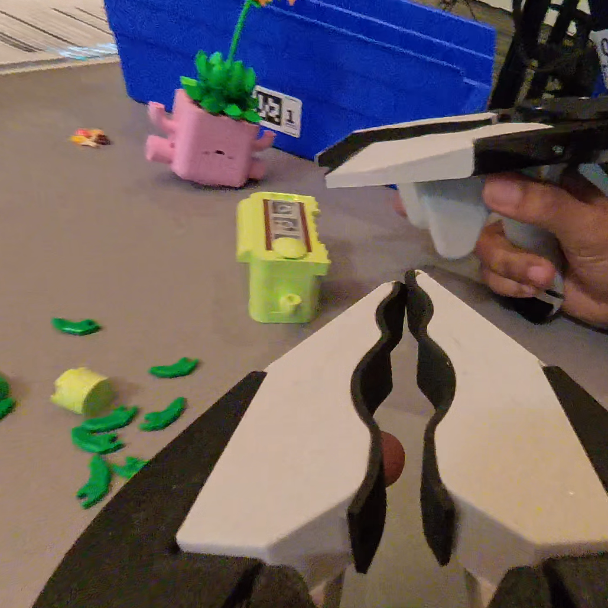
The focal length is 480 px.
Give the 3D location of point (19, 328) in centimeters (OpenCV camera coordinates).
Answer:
(-11.9, 1.2, 24.3)

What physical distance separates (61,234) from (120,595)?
0.267 metres

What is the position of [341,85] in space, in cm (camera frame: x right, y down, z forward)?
(3.3, -15.7, 35.6)

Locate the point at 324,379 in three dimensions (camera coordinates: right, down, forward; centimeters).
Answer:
(0.5, 1.5, 9.3)

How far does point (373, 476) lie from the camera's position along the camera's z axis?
0.072 meters

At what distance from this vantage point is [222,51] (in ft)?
1.256

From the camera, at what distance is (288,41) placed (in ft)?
1.163

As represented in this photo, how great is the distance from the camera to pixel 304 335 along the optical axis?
0.253 meters

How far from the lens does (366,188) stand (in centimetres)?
38.8

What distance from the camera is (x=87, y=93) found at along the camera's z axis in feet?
1.482

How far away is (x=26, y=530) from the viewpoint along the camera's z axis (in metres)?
0.175

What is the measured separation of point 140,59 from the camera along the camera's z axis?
0.423m

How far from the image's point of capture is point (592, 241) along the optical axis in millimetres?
210
